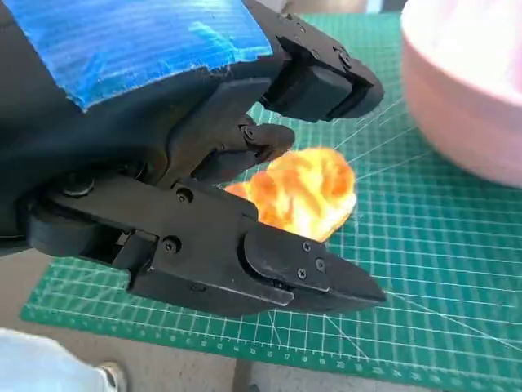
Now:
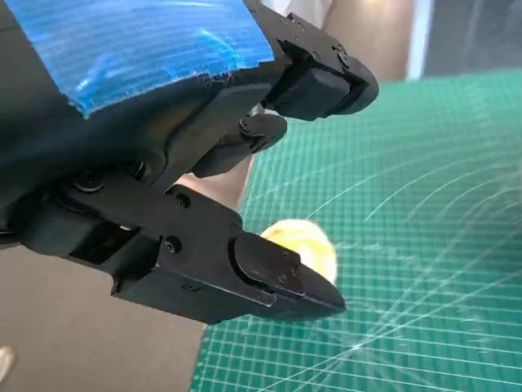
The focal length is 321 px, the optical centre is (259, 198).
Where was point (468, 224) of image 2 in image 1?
[357, 128]
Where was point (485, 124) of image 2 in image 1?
[390, 54]
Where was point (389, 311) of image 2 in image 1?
hidden
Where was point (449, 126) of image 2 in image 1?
[359, 54]
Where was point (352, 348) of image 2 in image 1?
hidden
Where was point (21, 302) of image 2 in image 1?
out of view
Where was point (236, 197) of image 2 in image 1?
hidden
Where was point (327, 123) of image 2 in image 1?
hidden
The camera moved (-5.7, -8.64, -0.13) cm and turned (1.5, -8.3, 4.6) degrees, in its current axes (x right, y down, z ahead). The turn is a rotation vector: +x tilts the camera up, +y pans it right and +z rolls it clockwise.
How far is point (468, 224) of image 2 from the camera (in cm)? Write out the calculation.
In image 1: (357, 128)
Lens distortion: small
Without the rotation = (357, 128) rotated by (-1.5, 8.3, -4.6) degrees = (404, 123)
Parallax in y = 123 − 224 = -101 px
Pixels from centre = 123 − 198 = -75 px
Depth = (focal length × move down − pixels from centre × move ahead) / parallax = (321 × (-8.64) − (-75) × (-0.13)) / (-101) = (-2773.44 − 9.75) / (-101) = -2783.19 / (-101) = 27.6 cm
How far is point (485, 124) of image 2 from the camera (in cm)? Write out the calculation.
In image 1: (390, 54)
Lens distortion: small
Without the rotation = (390, 54) rotated by (-1.5, 8.3, -4.6) degrees = (433, 42)
Parallax in y = 42 − 124 = -82 px
Pixels from centre = 42 − 198 = -156 px
Depth = (focal length × move down − pixels from centre × move ahead) / parallax = (321 × (-8.64) − (-156) × (-0.13)) / (-82) = (-2773.44 − 20.28) / (-82) = -2793.72 / (-82) = 34.1 cm
